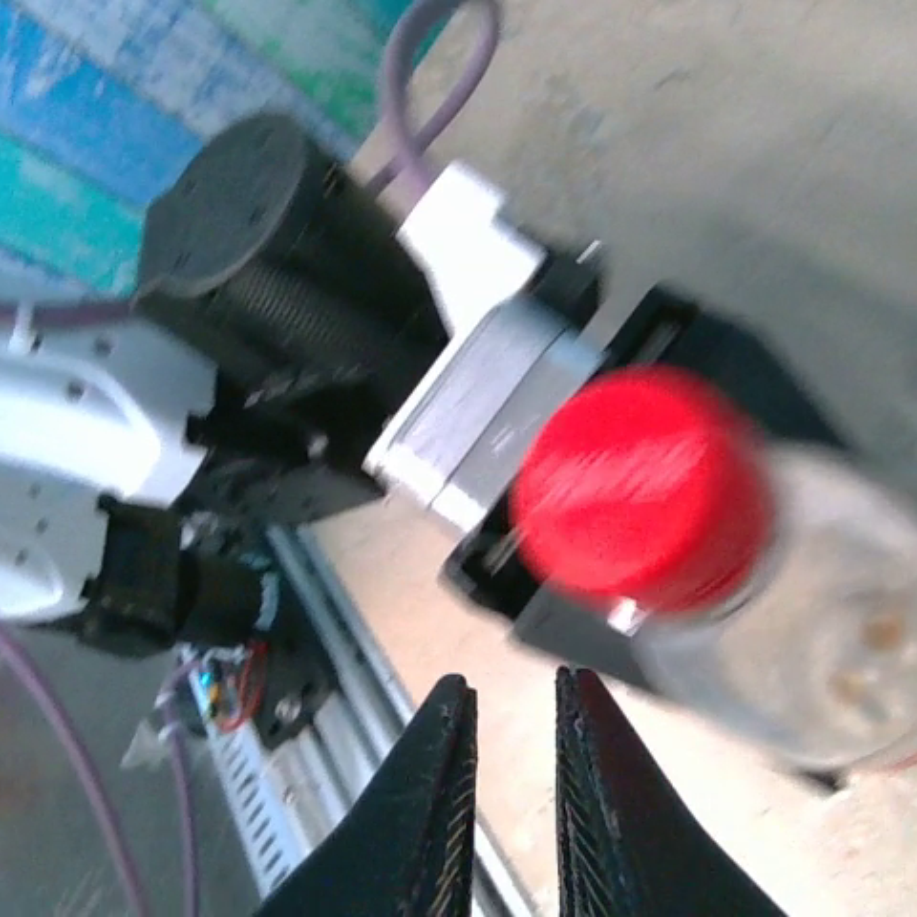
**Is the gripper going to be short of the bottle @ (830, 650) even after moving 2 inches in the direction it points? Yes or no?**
No

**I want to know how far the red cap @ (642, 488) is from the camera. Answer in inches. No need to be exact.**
3 inches

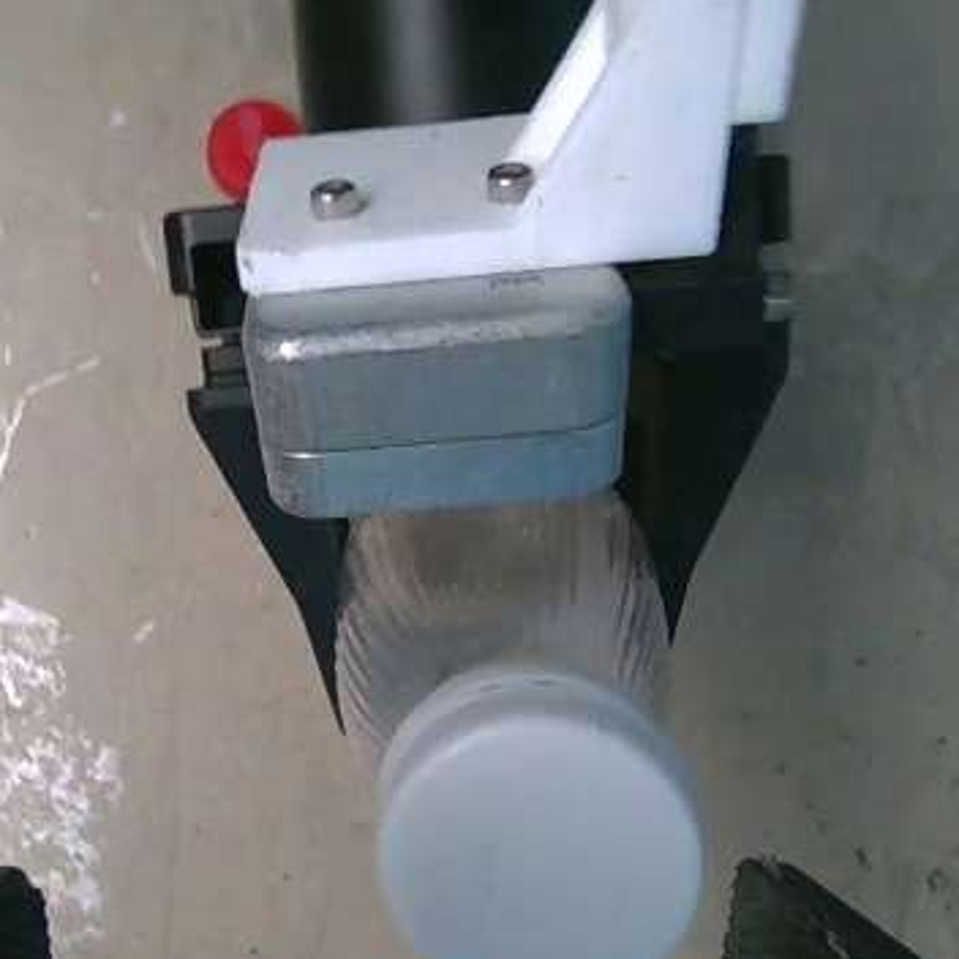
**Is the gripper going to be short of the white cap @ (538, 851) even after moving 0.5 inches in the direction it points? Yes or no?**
Yes

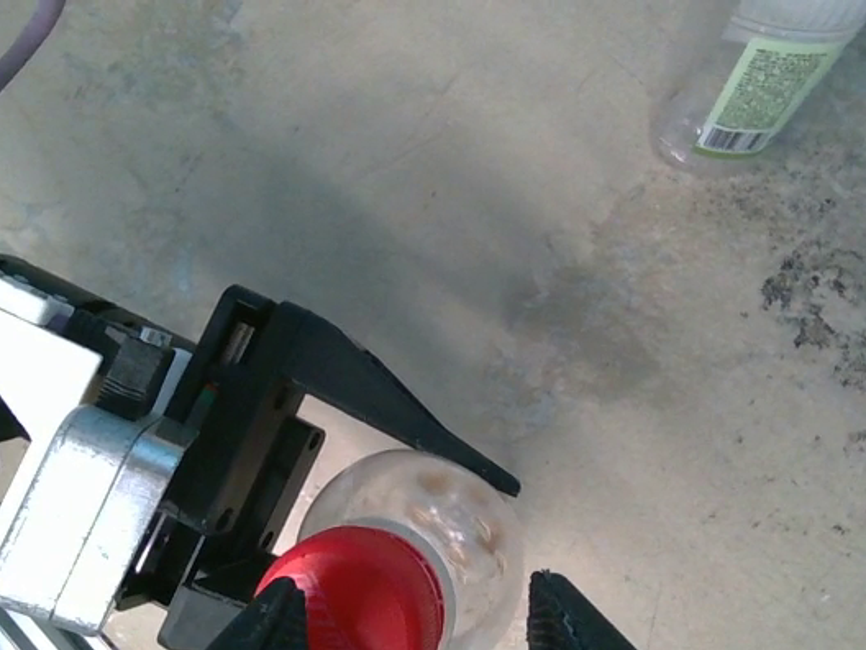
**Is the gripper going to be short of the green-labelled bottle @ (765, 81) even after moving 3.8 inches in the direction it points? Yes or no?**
Yes

